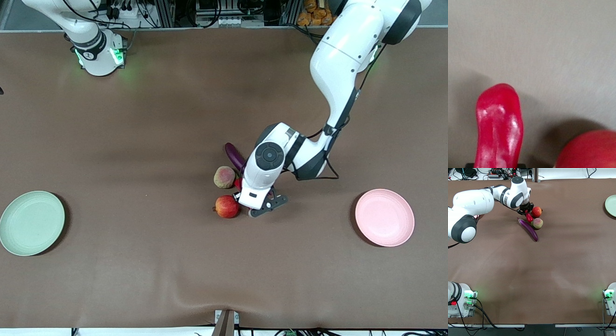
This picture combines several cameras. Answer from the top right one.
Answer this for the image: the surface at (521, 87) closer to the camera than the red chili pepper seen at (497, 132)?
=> no
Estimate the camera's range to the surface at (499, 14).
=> 17.0 centimetres
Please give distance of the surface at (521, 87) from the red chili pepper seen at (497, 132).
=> 5.8 centimetres
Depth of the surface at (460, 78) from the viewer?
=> 17.0 centimetres
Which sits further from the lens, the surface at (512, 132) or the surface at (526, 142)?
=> the surface at (526, 142)
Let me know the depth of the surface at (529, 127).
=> 18.3 centimetres
